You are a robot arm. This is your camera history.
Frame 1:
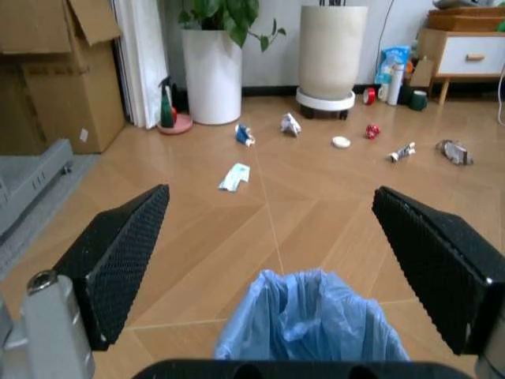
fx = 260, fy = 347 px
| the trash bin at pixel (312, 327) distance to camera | 40.5 centimeters |
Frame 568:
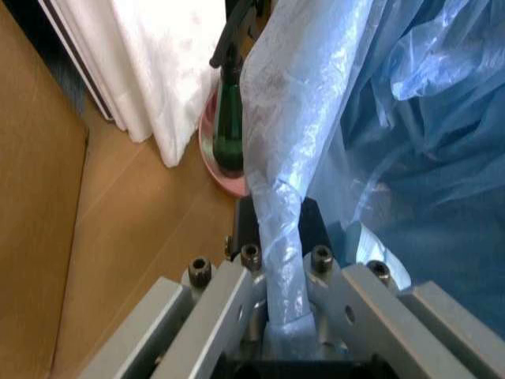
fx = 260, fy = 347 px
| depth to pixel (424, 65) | 15.9 centimeters |
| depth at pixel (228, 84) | 34.6 centimeters |
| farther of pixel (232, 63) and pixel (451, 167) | pixel (232, 63) |
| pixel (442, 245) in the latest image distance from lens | 21.6 centimeters |
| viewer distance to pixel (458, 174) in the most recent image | 20.0 centimeters |
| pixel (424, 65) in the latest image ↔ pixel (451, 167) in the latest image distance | 8.0 centimeters |
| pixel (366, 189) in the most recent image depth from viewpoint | 24.9 centimeters |
